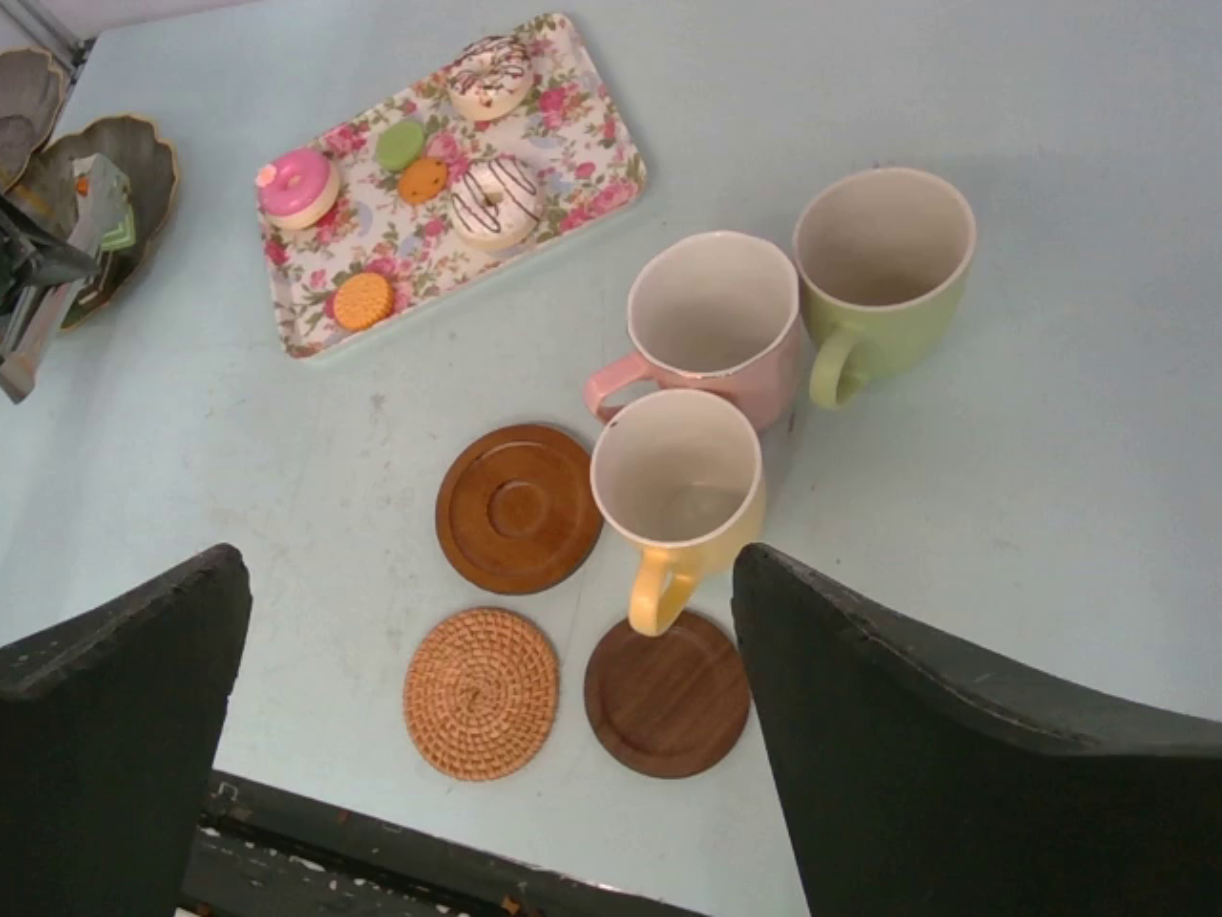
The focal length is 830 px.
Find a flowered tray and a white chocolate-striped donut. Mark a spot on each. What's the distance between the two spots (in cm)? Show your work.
Flowered tray: pixel (564, 132), depth ≈ 61.7 cm
White chocolate-striped donut: pixel (497, 199), depth ≈ 58.3 cm
Gap in the image plane ≈ 8.0 cm
Depth gap = 61.7 - 58.3 = 3.4 cm
Straight-line distance = sqrt(gap in the image plane^2 + depth gap^2) = sqrt(8.0^2 + 3.4^2) = 8.7 cm
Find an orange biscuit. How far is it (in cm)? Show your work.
Position in the image: (361, 304)
Edge pixels: (334, 315), (390, 286)
Size in the image = sqrt((390 - 334)^2 + (315 - 286)^2) = 63 px
Actual size ≈ 4.8 cm
Depth = focal length * actual size / size in the image = 830 * 4.8 / 63 = 63.2 cm
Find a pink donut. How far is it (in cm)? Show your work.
Position in the image: (300, 182)
Edge pixels: (262, 207), (335, 170)
Size in the image = sqrt((335 - 262)^2 + (207 - 170)^2) = 82 px
Actual size ≈ 6.7 cm
Depth = focal length * actual size / size in the image = 830 * 6.7 / 82 = 67.8 cm
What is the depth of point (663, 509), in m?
0.458
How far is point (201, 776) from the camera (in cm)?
12.5
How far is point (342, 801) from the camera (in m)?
0.498
